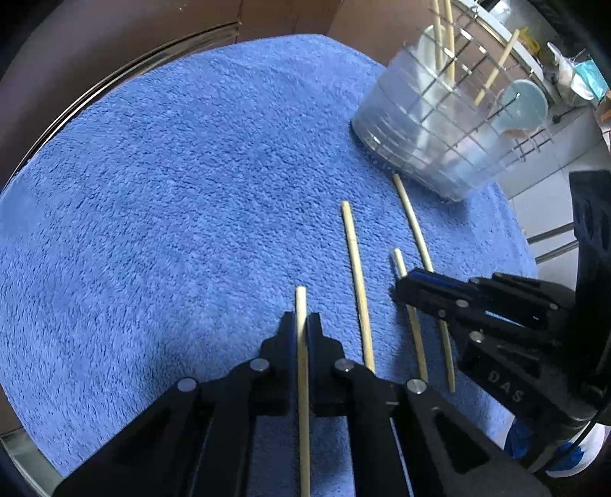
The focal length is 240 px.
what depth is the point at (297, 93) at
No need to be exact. about 18 cm
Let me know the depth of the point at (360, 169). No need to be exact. about 17 cm
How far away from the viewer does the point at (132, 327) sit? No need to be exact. about 10 cm
